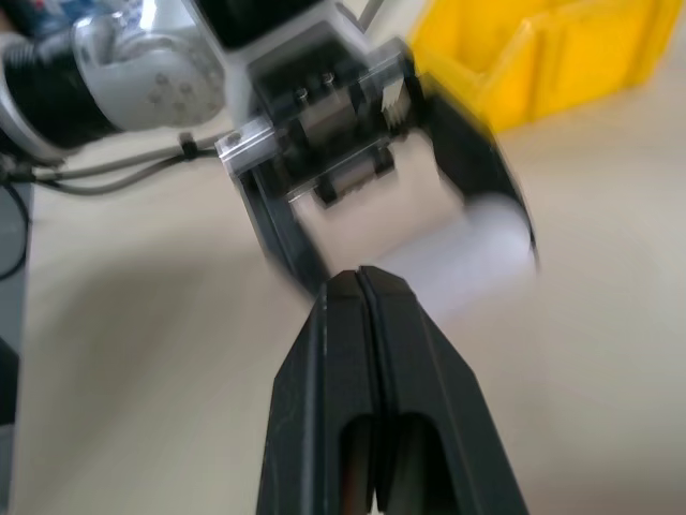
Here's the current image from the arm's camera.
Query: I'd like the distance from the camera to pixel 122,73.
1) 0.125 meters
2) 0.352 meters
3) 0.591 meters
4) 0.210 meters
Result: 4
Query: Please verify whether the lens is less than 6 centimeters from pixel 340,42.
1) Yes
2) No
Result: 2
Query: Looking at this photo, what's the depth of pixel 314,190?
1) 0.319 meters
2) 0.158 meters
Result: 2
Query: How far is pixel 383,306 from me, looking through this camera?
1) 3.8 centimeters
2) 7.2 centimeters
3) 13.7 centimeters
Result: 2
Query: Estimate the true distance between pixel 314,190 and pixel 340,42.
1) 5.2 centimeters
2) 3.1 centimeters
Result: 1
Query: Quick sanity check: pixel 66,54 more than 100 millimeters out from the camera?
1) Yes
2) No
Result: 1
